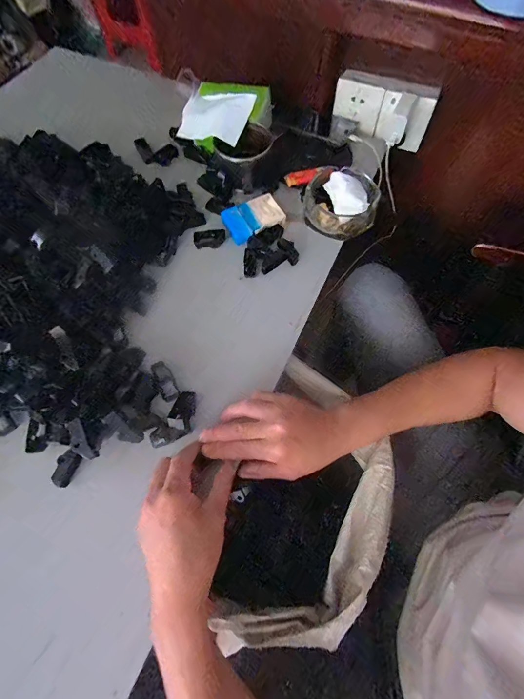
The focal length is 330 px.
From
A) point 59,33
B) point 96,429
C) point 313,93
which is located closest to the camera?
point 96,429

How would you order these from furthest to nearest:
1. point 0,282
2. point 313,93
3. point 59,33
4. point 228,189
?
point 59,33 > point 313,93 > point 228,189 > point 0,282

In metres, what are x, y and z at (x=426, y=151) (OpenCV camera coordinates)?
(0.314, -0.378, 0.621)

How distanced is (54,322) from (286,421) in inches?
12.44

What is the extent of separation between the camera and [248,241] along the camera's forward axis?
1.667 ft

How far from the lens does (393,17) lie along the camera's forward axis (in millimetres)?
463

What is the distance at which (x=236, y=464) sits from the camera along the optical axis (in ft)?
1.205

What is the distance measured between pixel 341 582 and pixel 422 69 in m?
0.733

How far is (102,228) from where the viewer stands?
0.455 metres

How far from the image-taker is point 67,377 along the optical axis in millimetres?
394

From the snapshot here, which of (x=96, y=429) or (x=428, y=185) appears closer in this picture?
(x=96, y=429)

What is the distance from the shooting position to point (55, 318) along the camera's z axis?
1.363 feet

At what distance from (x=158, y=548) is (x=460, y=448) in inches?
14.86

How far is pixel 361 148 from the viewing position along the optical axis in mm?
578

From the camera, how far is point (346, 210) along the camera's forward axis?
19.94 inches

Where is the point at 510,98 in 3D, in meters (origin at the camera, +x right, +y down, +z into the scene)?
(0.367, -0.371, 0.481)

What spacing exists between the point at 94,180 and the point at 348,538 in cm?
58.6

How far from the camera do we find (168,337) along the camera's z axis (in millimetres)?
447

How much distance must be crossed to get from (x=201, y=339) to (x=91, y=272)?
17.3 cm

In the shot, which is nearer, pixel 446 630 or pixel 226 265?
pixel 446 630

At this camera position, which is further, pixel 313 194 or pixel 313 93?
pixel 313 93

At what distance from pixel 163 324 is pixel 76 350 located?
0.366 feet

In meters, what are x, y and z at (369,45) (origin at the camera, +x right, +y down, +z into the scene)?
(0.169, -0.480, 0.515)
